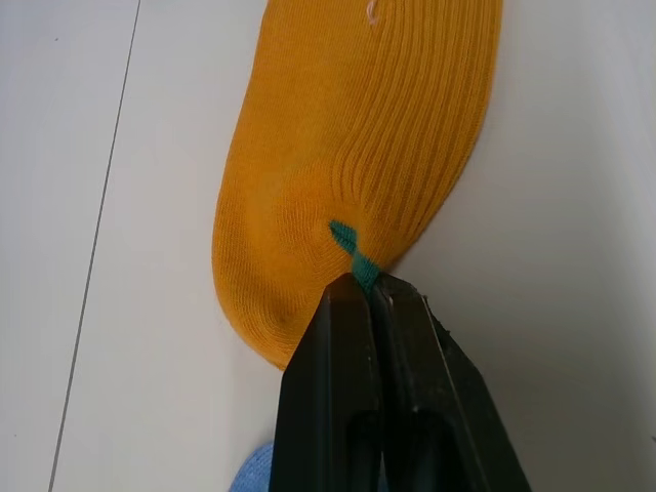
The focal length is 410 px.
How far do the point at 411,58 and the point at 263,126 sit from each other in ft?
0.169

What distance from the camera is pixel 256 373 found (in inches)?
4.65

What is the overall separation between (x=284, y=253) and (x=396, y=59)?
57 mm

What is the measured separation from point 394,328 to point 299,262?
40 mm

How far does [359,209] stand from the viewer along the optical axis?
0.320 ft

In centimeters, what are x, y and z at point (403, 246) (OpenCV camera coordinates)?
(1.7, 0.1, 9.4)

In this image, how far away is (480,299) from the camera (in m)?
0.091

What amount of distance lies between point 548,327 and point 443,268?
25 mm

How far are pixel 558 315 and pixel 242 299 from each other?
0.254 ft

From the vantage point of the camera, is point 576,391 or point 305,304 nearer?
point 576,391

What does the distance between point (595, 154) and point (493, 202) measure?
24mm

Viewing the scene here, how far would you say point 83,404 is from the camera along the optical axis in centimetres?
16.7

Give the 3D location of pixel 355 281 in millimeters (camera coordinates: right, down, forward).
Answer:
(6, 8, 90)

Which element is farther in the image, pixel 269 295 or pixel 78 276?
pixel 78 276

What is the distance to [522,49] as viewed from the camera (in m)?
0.098

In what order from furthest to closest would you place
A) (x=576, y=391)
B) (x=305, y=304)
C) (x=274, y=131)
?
1. (x=274, y=131)
2. (x=305, y=304)
3. (x=576, y=391)

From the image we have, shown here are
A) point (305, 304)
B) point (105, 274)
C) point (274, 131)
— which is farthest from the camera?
point (105, 274)

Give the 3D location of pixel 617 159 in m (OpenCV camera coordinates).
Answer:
(0.062, -0.018, 0.086)

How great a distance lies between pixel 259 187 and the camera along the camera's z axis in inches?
4.77

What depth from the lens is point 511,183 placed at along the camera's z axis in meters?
0.092

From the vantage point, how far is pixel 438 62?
98mm

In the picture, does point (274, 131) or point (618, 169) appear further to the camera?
point (274, 131)

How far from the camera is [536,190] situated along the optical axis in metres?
0.091
